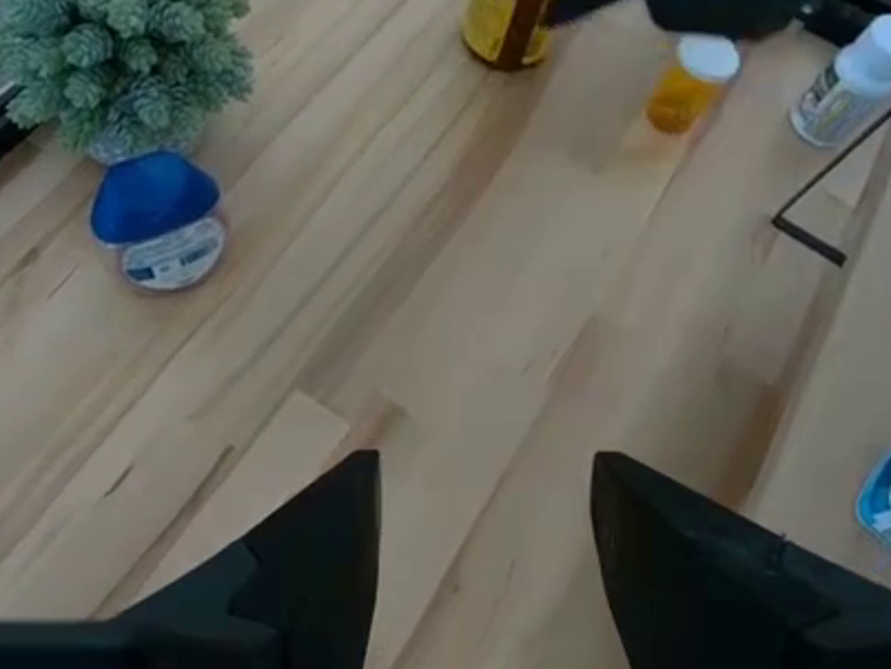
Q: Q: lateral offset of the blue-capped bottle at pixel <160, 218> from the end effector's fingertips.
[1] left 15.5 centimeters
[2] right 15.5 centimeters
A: 1
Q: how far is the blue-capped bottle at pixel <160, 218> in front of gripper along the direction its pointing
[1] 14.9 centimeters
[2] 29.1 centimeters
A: 2
